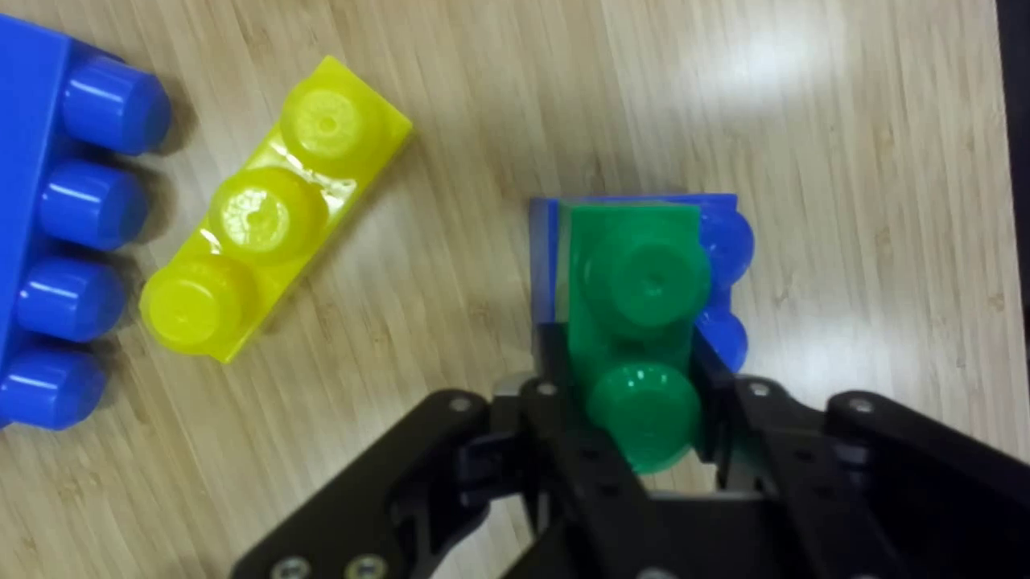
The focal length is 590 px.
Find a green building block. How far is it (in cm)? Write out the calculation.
Pixel: (644, 277)
Edges: (567, 339), (692, 337)
Size in pixels = √((692 - 567)² + (339 - 337)²) = 125 px
Real size ≈ 2.9 cm
Depth = focal length × real size / size in pixels = 590 × 2.9 / 125 = 13.7 cm
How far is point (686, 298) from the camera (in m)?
0.128
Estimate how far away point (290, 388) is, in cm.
22.4
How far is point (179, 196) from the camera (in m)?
0.207
